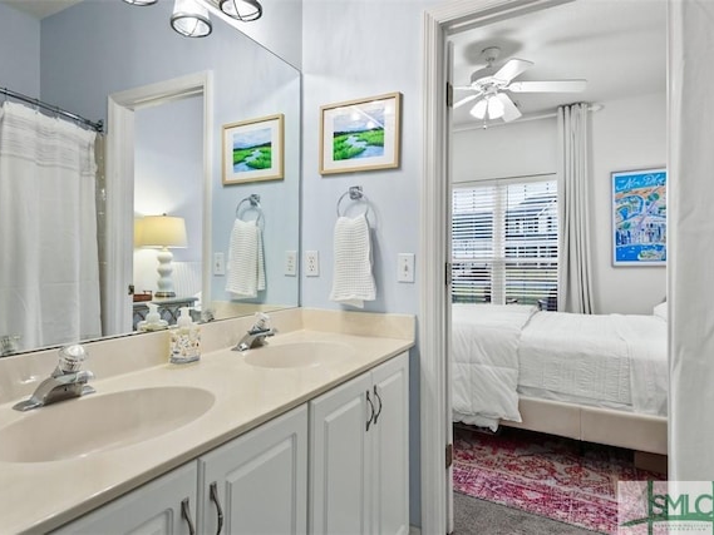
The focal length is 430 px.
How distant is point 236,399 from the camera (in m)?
0.98

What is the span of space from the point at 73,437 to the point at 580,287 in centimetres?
445

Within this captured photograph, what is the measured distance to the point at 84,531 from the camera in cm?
57

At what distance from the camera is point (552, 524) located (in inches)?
74.1

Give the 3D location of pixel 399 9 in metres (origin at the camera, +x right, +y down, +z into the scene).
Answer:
(0.17, -1.06, 1.76)

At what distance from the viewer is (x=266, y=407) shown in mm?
924

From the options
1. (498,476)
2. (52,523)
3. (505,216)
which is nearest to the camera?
(52,523)

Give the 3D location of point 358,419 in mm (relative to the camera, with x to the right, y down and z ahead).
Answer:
(3, 457, 1286)

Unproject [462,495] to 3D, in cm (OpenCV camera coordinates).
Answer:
(51, 111, 210)

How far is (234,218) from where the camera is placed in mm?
1811

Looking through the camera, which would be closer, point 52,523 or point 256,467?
point 52,523

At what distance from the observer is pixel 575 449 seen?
2605mm

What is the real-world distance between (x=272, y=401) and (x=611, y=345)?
212 cm

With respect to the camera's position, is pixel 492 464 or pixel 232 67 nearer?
pixel 232 67

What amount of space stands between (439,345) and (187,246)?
41.1 inches

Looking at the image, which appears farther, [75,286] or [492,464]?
[492,464]

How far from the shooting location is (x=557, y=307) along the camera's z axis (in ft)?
14.7

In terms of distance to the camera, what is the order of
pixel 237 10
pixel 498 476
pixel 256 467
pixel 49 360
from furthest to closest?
pixel 498 476, pixel 237 10, pixel 49 360, pixel 256 467

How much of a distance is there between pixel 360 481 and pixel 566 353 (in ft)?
5.38

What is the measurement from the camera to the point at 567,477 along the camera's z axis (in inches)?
89.6

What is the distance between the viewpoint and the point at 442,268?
1735 millimetres

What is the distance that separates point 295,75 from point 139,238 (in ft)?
3.67

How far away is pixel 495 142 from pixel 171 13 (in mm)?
4132
